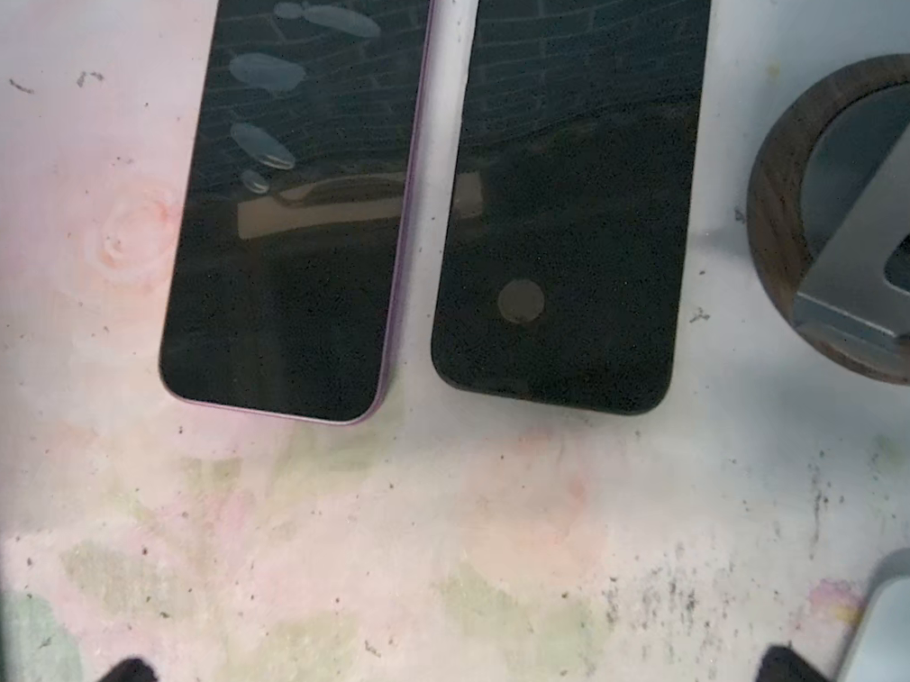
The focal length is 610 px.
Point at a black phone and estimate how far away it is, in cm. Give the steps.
Pixel: (578, 164)
Opposite edges: (459, 140), (692, 169)
Apparent size = √((692 − 459)² + (169 − 140)²) = 235 px
Physical size ≈ 7.1 cm
Depth = focal length × physical size / apparent size = 610 × 7.1 / 235 = 18.4 cm
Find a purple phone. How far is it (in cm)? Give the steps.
Pixel: (306, 173)
Opposite edges: (191, 157), (406, 184)
Apparent size = √((406 − 191)² + (184 − 157)²) = 217 px
Physical size ≈ 7.0 cm
Depth = focal length × physical size / apparent size = 610 × 7.0 / 217 = 19.7 cm
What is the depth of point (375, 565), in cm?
18.4
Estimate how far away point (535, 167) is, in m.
0.188
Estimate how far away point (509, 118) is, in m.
0.191
